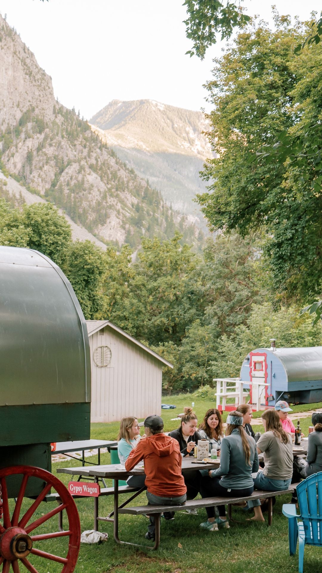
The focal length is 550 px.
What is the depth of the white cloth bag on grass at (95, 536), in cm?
624.2
